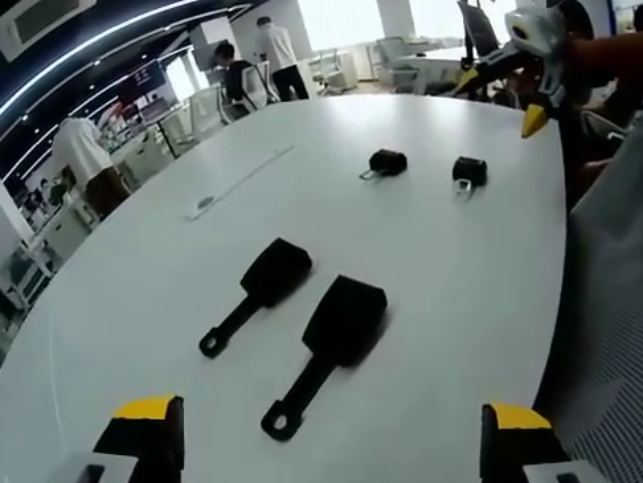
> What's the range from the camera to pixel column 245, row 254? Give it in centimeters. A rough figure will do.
38 centimeters
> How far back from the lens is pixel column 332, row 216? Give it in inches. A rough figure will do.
15 inches
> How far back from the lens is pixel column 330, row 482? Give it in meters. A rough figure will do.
0.16 meters
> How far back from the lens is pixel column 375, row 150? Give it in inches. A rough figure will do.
20 inches
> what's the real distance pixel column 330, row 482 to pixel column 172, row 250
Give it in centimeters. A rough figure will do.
43 centimeters
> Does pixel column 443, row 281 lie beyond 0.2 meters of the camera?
yes
